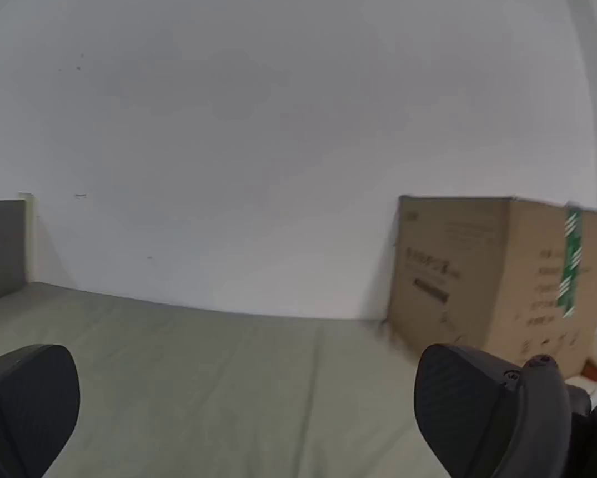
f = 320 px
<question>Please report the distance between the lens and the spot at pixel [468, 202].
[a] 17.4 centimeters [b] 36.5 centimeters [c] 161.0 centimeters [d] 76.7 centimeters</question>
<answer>[d] 76.7 centimeters</answer>
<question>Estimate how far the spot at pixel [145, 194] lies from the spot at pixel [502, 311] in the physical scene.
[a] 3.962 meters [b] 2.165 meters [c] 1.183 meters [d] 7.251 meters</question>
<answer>[c] 1.183 meters</answer>
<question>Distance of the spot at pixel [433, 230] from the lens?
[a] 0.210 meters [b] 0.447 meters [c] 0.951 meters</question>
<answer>[c] 0.951 meters</answer>
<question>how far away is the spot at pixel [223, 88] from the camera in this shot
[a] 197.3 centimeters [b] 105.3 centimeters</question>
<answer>[b] 105.3 centimeters</answer>
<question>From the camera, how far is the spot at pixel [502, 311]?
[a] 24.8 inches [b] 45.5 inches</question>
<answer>[a] 24.8 inches</answer>
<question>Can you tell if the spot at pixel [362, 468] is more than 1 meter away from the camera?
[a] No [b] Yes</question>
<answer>[a] No</answer>
